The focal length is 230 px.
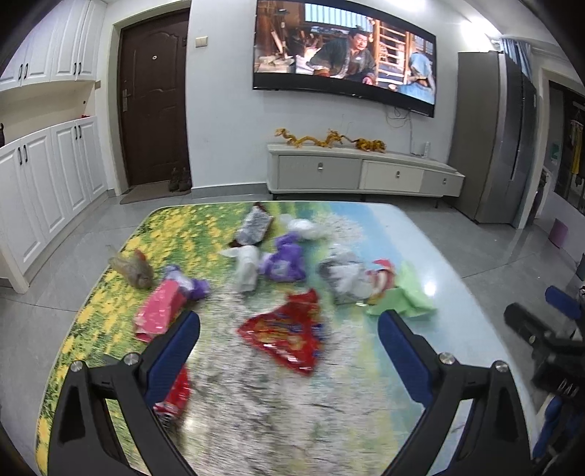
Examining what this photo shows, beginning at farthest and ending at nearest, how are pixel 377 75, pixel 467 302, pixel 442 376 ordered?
pixel 377 75
pixel 467 302
pixel 442 376

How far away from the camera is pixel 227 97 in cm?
129.0

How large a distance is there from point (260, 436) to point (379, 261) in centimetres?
23.9

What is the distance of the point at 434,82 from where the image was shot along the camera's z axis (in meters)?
1.256

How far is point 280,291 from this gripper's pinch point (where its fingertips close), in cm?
14.3

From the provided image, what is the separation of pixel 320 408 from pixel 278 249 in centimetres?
18.6

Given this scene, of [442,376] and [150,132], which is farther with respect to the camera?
[150,132]

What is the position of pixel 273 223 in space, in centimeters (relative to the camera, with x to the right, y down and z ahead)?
(-2.9, -4.2, 41.1)

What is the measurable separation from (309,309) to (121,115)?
2.709m

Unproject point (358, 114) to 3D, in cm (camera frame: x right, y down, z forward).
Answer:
(53.5, -102.7, 147.9)

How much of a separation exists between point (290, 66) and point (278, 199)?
0.984m

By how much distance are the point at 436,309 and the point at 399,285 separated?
7.9 centimetres

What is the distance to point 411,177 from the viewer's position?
5.075ft

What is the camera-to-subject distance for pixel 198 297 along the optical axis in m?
0.246

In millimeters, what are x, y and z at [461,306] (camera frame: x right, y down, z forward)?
(245, 85, 242)

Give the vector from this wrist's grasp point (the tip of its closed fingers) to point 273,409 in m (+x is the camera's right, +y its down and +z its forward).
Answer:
(-0.013, 0.102, 0.023)

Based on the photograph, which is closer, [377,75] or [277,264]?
[277,264]

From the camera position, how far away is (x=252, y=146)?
1533 mm

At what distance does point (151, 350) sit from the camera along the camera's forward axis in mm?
68

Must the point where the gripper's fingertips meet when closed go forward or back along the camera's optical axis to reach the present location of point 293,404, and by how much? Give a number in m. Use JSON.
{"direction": "forward", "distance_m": 0.028}

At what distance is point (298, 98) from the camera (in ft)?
4.470

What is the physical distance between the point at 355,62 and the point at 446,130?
3.902 ft

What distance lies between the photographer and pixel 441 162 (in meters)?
1.802

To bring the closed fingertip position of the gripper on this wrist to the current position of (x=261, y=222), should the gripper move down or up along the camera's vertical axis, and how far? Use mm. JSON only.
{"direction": "up", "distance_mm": 74}

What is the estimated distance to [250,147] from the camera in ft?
5.035

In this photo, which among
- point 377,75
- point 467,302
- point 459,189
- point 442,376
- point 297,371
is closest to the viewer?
point 442,376

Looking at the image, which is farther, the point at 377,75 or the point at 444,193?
the point at 444,193
